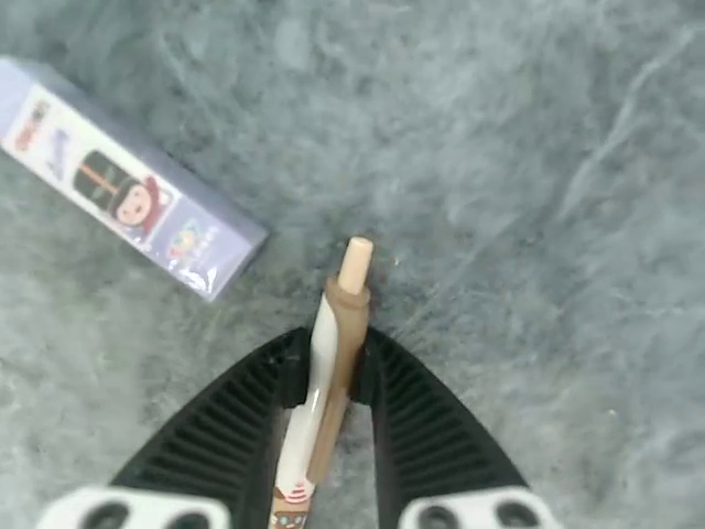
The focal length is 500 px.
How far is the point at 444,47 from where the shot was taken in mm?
108

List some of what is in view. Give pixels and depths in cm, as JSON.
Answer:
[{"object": "small printed box", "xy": [133, 203], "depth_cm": 11.2}]

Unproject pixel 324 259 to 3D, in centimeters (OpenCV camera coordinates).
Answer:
(-1.0, -0.1, 12.4)

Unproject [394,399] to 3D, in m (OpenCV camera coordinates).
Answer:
(0.007, 0.029, 0.106)

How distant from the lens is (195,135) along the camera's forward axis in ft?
0.388

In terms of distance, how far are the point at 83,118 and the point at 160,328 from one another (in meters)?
0.055

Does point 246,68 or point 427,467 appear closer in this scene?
point 427,467

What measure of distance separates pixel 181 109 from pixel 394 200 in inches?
2.14

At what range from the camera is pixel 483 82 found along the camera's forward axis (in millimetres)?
110

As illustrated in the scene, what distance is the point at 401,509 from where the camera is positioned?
81mm

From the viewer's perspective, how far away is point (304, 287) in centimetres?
12.7

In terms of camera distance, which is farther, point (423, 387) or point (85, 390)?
point (85, 390)

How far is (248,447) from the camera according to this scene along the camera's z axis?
93 millimetres

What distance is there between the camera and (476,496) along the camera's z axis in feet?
0.257

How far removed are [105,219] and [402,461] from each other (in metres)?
0.083

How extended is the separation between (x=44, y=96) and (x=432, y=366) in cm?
10.9

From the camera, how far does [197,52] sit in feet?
0.371
